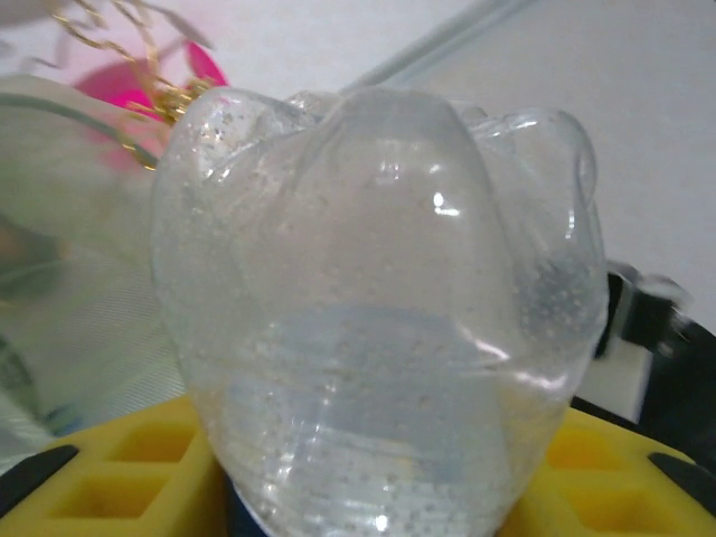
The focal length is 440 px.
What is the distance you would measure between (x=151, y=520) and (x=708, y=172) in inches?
31.09

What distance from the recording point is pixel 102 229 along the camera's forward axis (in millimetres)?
403

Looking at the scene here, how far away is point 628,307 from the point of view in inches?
7.29

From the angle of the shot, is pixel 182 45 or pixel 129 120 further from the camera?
pixel 182 45

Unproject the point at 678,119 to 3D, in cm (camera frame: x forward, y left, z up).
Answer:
(62.9, -46.8, 21.4)

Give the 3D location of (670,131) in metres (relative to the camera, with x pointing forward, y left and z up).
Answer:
(0.633, -0.459, 0.197)

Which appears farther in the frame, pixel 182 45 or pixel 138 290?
pixel 182 45

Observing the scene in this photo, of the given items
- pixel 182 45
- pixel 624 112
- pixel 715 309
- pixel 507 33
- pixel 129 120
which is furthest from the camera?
pixel 507 33

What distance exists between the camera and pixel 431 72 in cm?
75.3

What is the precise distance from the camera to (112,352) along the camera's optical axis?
44.3 cm

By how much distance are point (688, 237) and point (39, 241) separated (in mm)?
800

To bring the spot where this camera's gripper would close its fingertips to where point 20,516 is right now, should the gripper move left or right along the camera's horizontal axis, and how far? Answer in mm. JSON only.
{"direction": "left", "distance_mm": 40}

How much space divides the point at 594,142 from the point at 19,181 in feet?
2.351

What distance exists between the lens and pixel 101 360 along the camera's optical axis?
0.447 m

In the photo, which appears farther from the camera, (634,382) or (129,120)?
(129,120)

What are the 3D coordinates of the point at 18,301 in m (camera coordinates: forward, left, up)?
(0.439, 0.342, -0.035)

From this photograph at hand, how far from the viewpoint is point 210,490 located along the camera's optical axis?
0.058 metres

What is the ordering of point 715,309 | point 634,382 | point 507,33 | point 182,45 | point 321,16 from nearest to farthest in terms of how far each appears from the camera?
point 634,382
point 182,45
point 321,16
point 715,309
point 507,33

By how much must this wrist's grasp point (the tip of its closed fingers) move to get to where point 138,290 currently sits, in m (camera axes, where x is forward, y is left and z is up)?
(0.345, 0.221, 0.006)

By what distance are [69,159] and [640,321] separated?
1.220 feet

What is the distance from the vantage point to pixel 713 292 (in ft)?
2.013

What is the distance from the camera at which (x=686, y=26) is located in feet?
2.059

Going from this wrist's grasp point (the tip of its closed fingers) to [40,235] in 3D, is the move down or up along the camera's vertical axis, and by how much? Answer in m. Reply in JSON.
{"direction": "up", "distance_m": 0.057}

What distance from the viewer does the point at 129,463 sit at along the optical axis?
6.1cm

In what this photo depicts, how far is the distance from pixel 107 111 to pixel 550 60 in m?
0.649

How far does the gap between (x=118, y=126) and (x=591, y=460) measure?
0.366 meters

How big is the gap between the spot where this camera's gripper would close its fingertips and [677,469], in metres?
0.056
